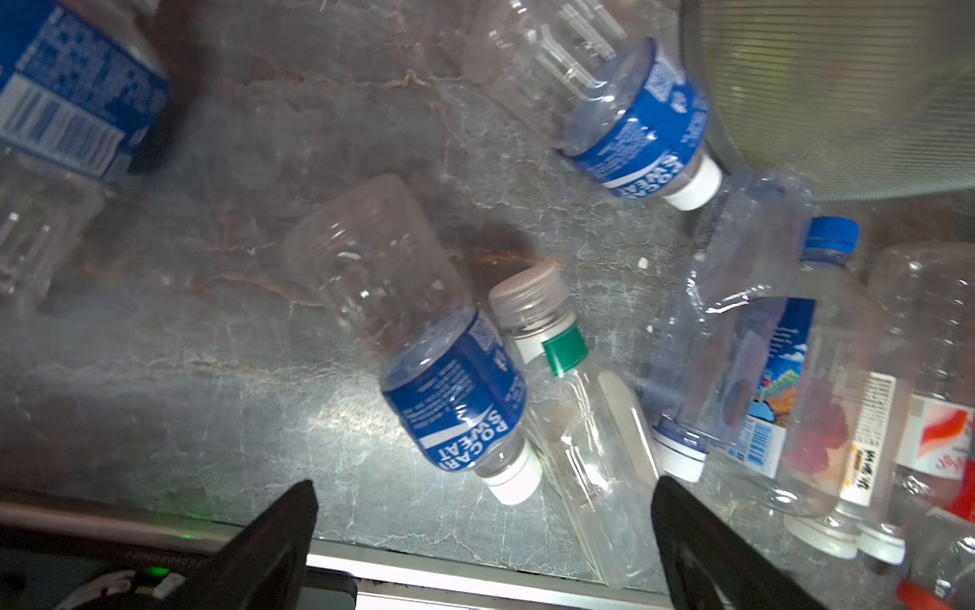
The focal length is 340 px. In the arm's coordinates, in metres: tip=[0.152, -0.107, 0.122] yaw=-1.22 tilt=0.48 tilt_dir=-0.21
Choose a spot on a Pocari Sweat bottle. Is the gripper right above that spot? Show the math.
Pocari Sweat bottle: at (453, 390)
Going straight down, the gripper lands at: (451, 420)
Offset right in the picture: about 0.001 m
Offset up in the picture: about 0.012 m
Picture right, in the arm's axes = (cos(yaw), sin(yaw)) = (cos(-1.22), sin(-1.22)) = (0.344, -0.939)
Picture up, in the arm's axes = (-sin(yaw), cos(yaw)) = (0.939, 0.344)
Move = offset right * picture right + offset up * picture up = 0.001 * (0.344, -0.939) + 0.012 * (0.939, 0.344) = (0.012, 0.003) m
Goal = tip + move = (0.152, -0.107) + (0.012, 0.003) = (0.164, -0.104) m
Length of the move = sqrt(0.012^2 + 0.003^2) = 0.012 m
Lined up (within 0.02 m)? 0.012 < 0.02, so yes
